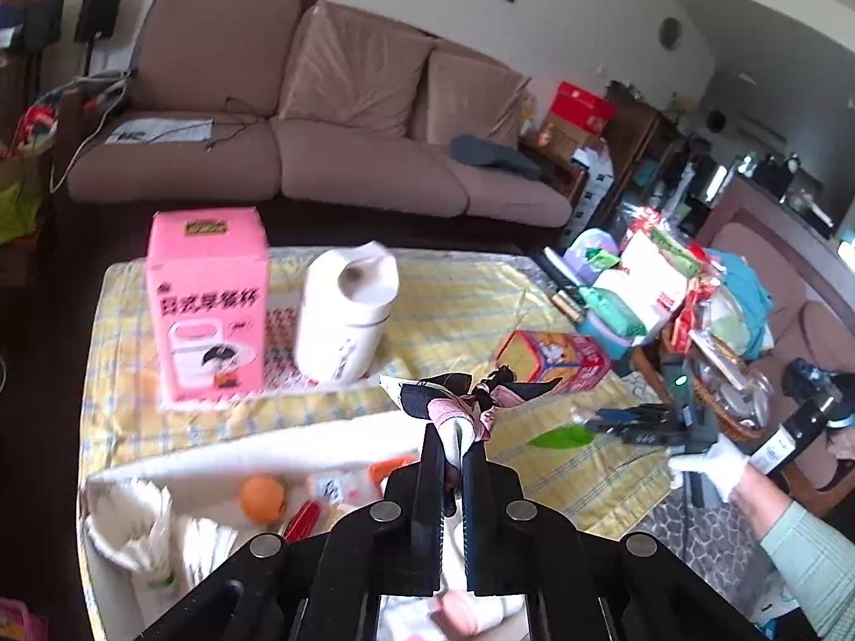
- What's the distance from my viewpoint to the white cylindrical appliance in mm?
- 334 millimeters.
- How wide does the hand have to open to take the white cylindrical appliance in mm?
- 84 millimeters.
- For the log: distance between the pink printed carton at (207, 305) and the white open box at (141, 474) in mm?
- 138 millimeters.
- Nearer to camera: the pink printed carton, or the white open box?
- The white open box.
